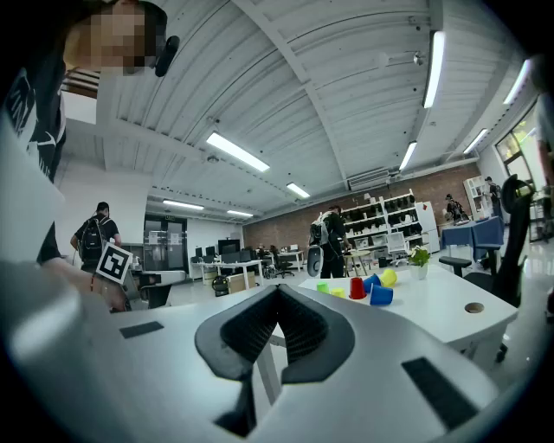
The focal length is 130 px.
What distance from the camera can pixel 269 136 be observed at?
2055mm

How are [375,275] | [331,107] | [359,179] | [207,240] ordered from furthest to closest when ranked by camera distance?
[207,240] > [359,179] > [331,107] > [375,275]

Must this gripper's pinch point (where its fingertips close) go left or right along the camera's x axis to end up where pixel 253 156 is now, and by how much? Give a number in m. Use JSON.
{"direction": "left", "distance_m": 0.394}

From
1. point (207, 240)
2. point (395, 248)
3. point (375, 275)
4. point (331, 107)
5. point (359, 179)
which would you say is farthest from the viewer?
point (207, 240)

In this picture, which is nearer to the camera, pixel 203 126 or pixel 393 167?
pixel 203 126

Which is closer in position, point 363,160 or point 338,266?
point 338,266

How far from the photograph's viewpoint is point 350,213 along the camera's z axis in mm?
3863

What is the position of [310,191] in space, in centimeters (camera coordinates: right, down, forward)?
(119.6, -109.7, 469.2)

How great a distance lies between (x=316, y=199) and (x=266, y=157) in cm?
301.9

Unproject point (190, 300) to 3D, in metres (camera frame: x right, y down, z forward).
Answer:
(-1.956, 1.787, 2.357)

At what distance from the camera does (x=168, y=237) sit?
4.234m

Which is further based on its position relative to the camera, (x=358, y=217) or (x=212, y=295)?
(x=358, y=217)

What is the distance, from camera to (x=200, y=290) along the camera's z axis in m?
3.183

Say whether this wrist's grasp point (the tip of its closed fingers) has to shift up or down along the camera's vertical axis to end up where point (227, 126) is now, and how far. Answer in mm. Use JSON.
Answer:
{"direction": "up", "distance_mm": 1528}

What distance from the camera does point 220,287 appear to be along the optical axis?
2728 millimetres

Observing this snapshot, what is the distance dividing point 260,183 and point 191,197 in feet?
7.417

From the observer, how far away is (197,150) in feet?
6.527

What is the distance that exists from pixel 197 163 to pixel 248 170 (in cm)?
112.8

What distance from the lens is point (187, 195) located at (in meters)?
3.518

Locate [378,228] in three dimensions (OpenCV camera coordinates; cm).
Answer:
(296.0, 22.2, 329.4)

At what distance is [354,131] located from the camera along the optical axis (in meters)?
1.993

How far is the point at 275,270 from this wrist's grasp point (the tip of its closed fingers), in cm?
454.5

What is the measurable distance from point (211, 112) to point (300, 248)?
4809 mm

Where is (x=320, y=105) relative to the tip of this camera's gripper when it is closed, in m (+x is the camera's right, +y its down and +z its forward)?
(0.584, -1.625, 1.270)

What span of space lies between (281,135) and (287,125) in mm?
238

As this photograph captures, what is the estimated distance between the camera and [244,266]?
2.729 meters

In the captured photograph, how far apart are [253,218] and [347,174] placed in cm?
430.4
